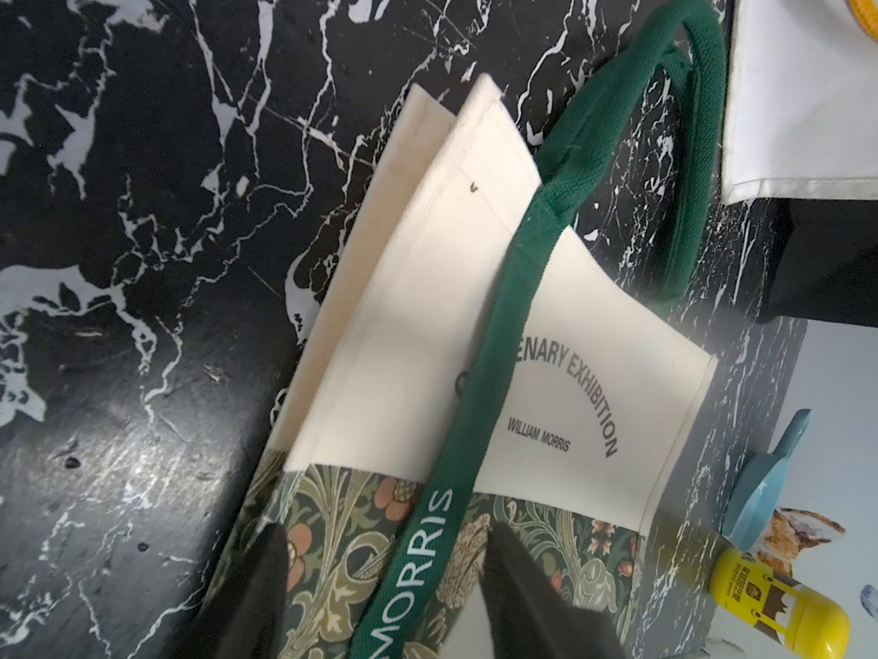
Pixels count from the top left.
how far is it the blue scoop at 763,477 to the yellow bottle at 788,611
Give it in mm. 138
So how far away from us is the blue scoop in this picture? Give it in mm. 543
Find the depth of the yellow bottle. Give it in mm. 498
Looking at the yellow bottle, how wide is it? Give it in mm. 70
